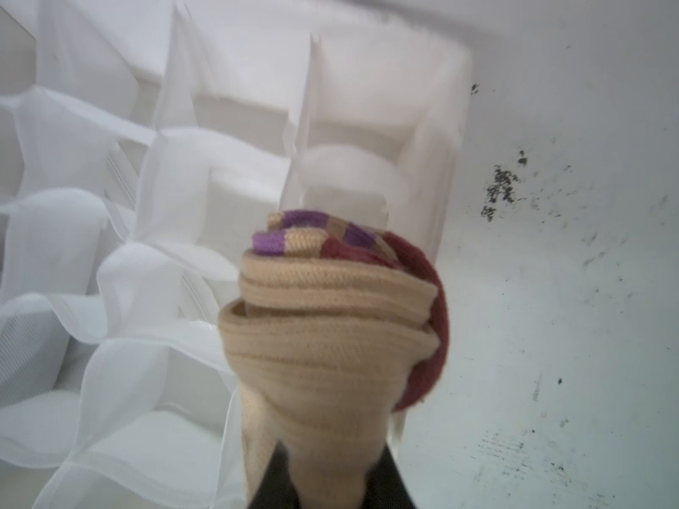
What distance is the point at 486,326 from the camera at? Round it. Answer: About 25 cm
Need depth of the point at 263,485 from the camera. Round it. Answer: About 6 cm
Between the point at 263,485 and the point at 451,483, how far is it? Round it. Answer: About 25 cm
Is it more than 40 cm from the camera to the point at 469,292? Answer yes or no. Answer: No
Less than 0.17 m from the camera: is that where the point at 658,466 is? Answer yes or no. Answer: No
